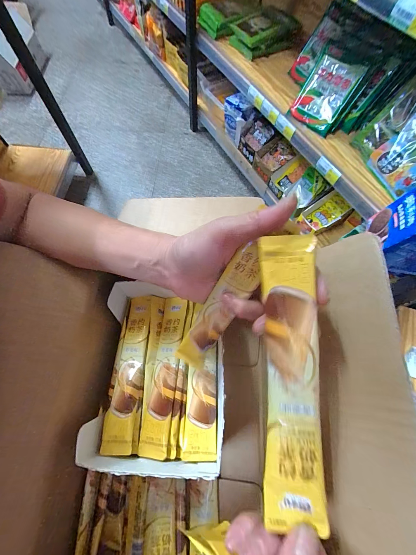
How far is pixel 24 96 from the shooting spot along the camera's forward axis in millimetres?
1245

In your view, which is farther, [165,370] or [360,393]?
[165,370]

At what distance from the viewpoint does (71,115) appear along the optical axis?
3.863ft

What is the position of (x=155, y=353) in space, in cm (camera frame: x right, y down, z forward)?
(-6.6, 9.5, 29.9)

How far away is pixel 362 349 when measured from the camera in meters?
0.172

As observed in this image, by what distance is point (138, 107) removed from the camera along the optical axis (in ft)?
4.053

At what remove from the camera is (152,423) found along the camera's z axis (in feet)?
0.837

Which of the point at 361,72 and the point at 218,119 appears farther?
the point at 218,119

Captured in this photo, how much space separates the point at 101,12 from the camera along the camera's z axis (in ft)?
4.851

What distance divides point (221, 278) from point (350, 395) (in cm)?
12.9

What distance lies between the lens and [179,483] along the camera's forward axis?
276 millimetres

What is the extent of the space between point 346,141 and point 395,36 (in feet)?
0.732

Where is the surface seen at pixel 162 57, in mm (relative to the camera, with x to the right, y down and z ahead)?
(-218, -1051, 1134)

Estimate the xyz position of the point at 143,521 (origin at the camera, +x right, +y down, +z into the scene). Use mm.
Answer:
(-70, 265, 258)

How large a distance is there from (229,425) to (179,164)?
1.099 metres

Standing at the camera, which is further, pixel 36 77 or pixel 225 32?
pixel 225 32

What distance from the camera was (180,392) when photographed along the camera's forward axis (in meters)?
0.271

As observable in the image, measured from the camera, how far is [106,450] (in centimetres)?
24.8

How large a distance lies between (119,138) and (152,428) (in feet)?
4.218

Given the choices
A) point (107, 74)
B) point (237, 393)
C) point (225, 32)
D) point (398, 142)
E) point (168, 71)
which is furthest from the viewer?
point (107, 74)

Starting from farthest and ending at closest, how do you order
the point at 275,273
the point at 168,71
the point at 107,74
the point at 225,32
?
the point at 107,74
the point at 168,71
the point at 225,32
the point at 275,273

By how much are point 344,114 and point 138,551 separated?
981 mm

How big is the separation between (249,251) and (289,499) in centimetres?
16.1
